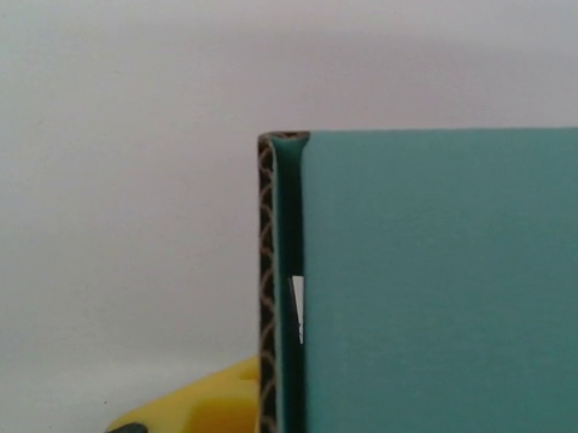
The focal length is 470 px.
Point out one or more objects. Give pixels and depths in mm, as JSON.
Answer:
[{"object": "folded teal wall", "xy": [491, 306], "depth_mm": 57}]

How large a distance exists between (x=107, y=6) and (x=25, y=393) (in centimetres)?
17.6

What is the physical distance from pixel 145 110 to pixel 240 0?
8.7 centimetres

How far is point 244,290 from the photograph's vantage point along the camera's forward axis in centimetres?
19.9

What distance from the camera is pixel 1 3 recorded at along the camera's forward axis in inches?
8.59

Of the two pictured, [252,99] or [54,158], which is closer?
[54,158]

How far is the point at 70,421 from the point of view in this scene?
17.0 centimetres

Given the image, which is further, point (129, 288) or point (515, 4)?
point (515, 4)

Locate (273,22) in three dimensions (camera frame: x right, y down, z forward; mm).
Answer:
(-8, -105, 253)

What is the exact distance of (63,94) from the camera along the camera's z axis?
21.0 centimetres

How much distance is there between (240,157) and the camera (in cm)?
22.0

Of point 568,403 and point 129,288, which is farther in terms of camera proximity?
point 129,288

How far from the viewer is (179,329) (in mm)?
188

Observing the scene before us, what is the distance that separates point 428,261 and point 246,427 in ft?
0.130

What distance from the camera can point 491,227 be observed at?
0.062m

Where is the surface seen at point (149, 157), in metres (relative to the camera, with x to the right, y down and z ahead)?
(-0.061, -0.026, 0.210)

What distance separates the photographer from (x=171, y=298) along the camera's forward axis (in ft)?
0.628

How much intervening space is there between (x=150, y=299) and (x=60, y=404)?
4.6 centimetres
